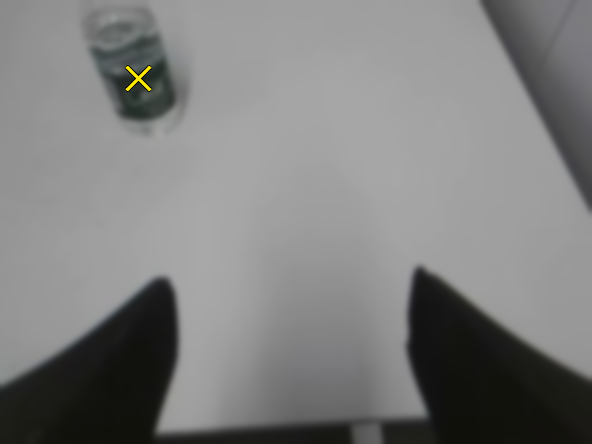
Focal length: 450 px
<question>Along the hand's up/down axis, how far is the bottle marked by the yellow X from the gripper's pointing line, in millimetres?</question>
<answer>11 mm up</answer>
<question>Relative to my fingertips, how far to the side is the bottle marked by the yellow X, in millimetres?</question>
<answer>126 mm left</answer>
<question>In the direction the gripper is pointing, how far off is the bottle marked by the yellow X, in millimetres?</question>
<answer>Approx. 300 mm</answer>
